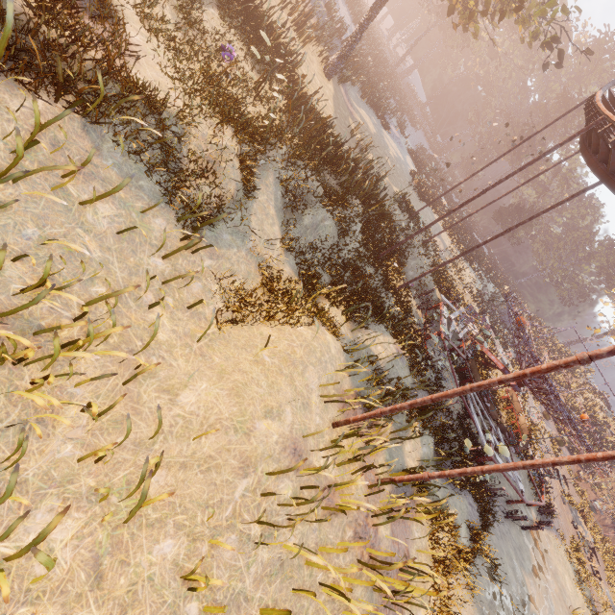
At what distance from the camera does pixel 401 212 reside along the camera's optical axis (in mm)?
21016

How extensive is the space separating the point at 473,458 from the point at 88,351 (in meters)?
14.9

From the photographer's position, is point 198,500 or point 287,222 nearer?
point 198,500

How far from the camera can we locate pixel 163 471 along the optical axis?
15.8ft

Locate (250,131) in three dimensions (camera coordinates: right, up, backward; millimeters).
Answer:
(-1723, 5313, -9266)

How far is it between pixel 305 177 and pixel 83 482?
1058cm

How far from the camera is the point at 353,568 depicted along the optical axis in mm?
5383

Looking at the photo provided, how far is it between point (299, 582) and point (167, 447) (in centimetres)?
341

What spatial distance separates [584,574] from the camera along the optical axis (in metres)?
18.9

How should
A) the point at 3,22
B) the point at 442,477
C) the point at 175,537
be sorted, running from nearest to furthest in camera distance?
the point at 175,537, the point at 3,22, the point at 442,477

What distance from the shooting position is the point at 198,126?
7793 mm

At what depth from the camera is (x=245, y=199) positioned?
882 cm

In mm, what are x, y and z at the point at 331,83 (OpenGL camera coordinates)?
(1604, 15289, -20953)

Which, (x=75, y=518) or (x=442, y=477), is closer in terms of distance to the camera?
(x=75, y=518)

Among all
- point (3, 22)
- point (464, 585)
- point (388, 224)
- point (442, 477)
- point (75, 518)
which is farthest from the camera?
point (388, 224)

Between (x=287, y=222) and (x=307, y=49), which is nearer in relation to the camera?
(x=287, y=222)

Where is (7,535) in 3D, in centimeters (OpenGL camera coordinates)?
(-291, -221, -298)

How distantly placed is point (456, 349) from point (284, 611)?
50.2 ft

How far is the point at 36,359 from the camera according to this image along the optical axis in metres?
4.07

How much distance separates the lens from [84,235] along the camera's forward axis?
208 inches

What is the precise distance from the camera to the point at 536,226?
5078 cm

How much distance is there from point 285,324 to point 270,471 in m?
3.72

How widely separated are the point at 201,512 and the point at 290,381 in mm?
3261
